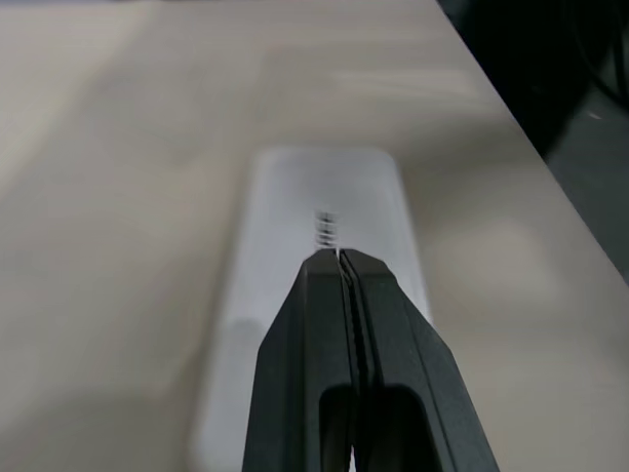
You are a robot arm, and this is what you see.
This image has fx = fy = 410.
### depth of the surface at (x=313, y=279)
Answer in millimetres.
75

### How far back from the lens is the surface at (x=370, y=384), in millimetres?
60

### Using depth, how far is the surface at (x=386, y=272) from the surface at (x=370, y=384), in millimetres?
23

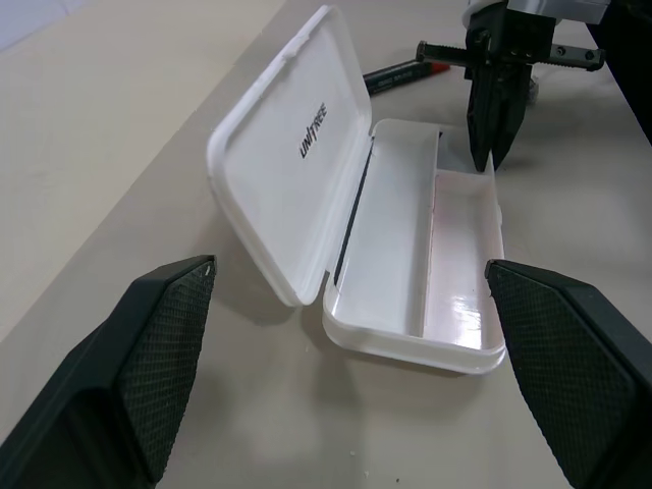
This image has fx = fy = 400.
### depth of the surface at (x=347, y=79)
Answer in millimetres.
285

### How far back from the lens is the surface at (x=601, y=350), in millimetres?
63

### Using depth, how far is the surface at (x=43, y=177) from the surface at (x=334, y=413), in millimetres?
310

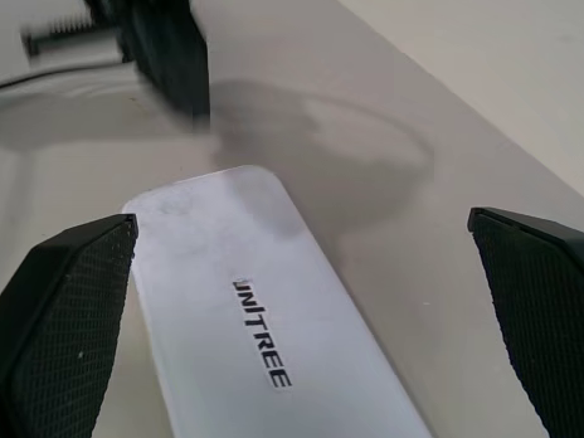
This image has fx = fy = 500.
### depth of the surface at (x=354, y=147)
Answer in millimetres.
338

### How far back from the lens is the surface at (x=266, y=225), in millimetres?
273

### Using depth, how far is the surface at (x=73, y=233) from the surface at (x=266, y=225), in millimetres?
192

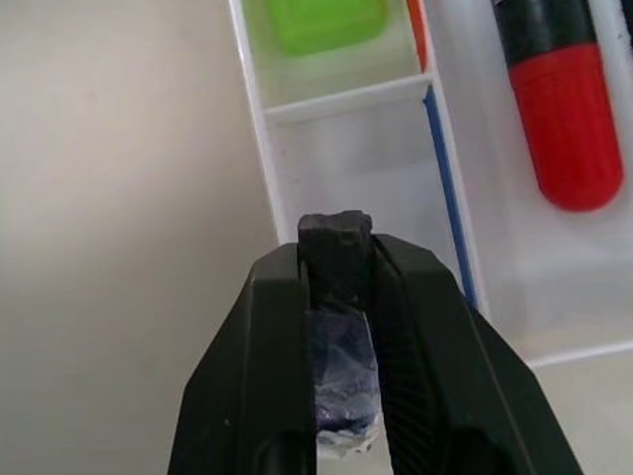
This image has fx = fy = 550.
### depth of the surface at (x=551, y=196)
Answer in millimetres.
134

### How far back from the lens is the surface at (x=112, y=233), in millimetres?
145

### Using depth, how far is the surface at (x=551, y=196) from the surface at (x=123, y=132), in millimetres?
109

